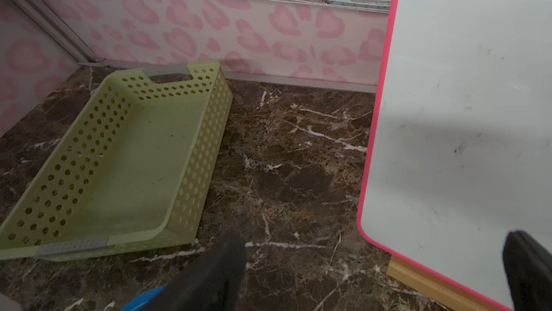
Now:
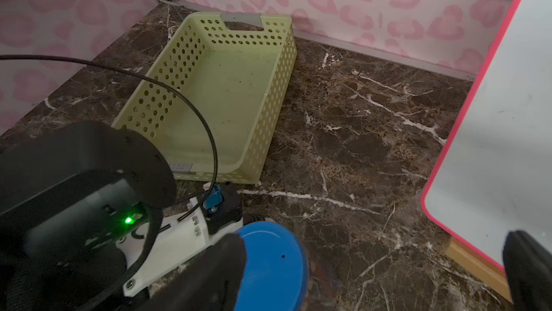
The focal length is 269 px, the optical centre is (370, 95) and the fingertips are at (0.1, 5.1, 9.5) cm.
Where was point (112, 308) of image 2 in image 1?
out of view
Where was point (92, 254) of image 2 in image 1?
out of view
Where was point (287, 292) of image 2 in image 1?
out of view
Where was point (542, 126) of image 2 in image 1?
[438, 133]
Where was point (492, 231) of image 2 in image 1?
[425, 241]
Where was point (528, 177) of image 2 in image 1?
[440, 183]
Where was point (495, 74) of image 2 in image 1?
[390, 92]
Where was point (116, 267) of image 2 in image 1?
out of view
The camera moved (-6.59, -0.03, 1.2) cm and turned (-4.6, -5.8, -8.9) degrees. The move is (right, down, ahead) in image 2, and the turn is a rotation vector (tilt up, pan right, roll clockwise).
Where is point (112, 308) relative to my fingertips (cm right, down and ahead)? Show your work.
Match in image 1: out of view, so can't triangulate
Depth ≈ 19.9 cm
Right of the camera ≈ -19.2 cm
Down from the camera ≈ 14.7 cm
From the fingertips = (right, down, depth) - fingertips = (-19.2, 14.7, 19.9) - (0.1, 5.1, 9.5) = (-19.3, 9.6, 10.4) cm
Between the fingers? no
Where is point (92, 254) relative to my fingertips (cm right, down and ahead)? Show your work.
Match in image 1: out of view, so can't triangulate
Depth ≈ 17.0 cm
Right of the camera ≈ -17.7 cm
Down from the camera ≈ 9.4 cm
From the fingertips = (right, down, depth) - fingertips = (-17.7, 9.4, 17.0) - (0.1, 5.1, 9.5) = (-17.8, 4.3, 7.5) cm
Between the fingers? no
